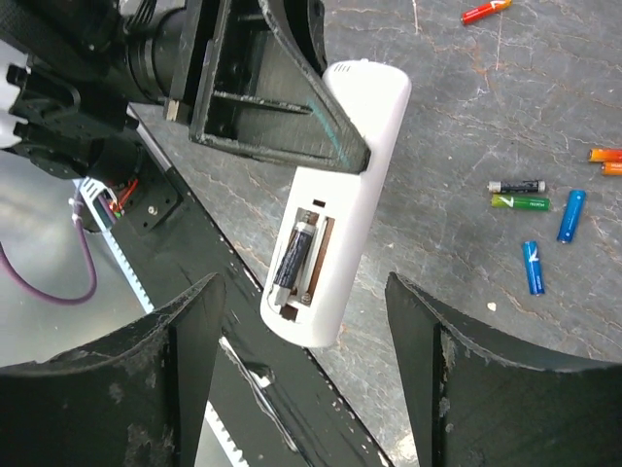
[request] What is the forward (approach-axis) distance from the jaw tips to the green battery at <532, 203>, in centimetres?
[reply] 13.1
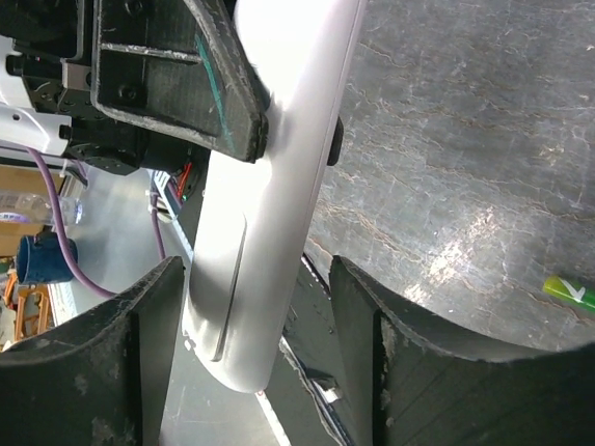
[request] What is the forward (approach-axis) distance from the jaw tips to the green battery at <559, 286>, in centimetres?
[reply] 1.8
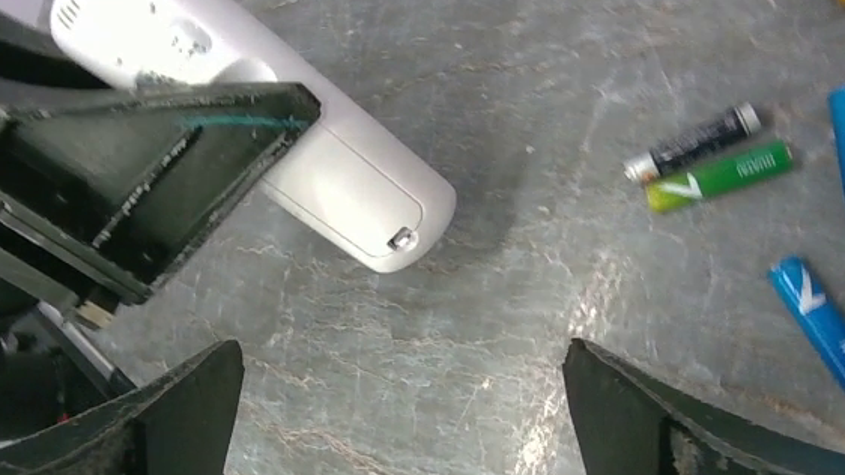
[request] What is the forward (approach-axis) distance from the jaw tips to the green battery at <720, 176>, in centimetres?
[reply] 6.3
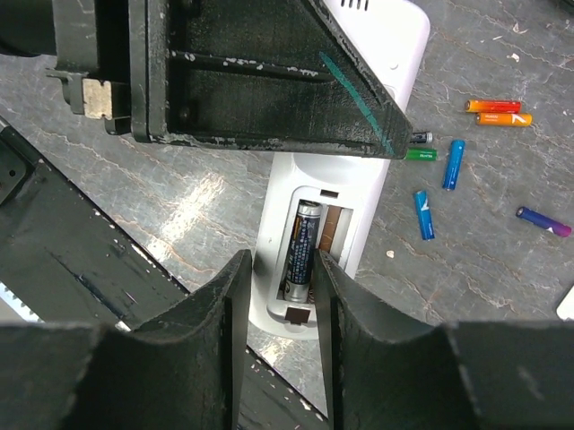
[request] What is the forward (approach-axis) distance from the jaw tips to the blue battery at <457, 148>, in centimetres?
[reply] 15.1
